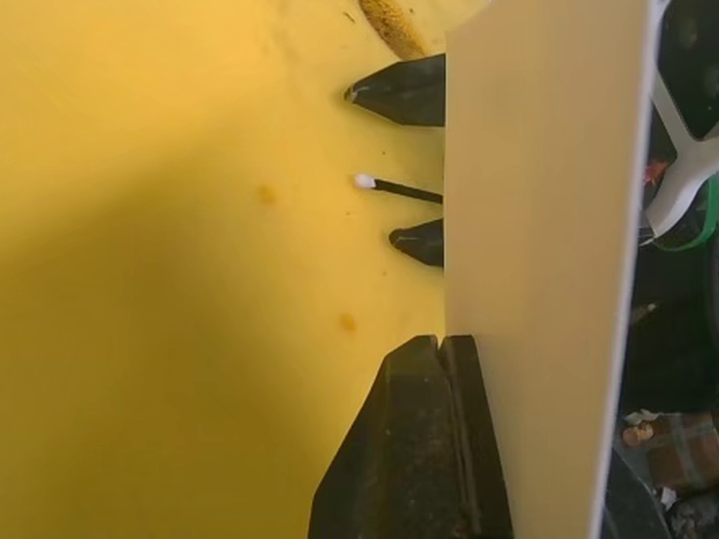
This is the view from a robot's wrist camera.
**closer to camera: the point at (119, 502) or the point at (98, 222)?**
point at (119, 502)

**Okay, the point at (113, 385) versus the point at (285, 313): which one's closer to the camera?**
point at (113, 385)

**The point at (75, 422) or the point at (202, 295), which one's closer?**
point at (75, 422)

**What's the range from the camera to the point at (158, 531), in m? Number only.**
0.103

